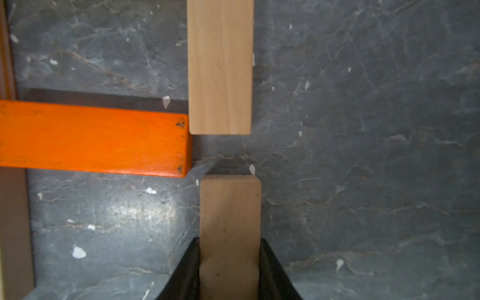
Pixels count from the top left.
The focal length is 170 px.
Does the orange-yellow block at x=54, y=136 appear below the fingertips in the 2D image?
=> No
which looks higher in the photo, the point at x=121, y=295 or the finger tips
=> The finger tips
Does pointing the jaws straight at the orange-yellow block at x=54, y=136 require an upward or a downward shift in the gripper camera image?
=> Up
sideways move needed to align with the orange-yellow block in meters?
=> 0.083 m to the left
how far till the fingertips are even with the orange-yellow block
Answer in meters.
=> About 0.009 m
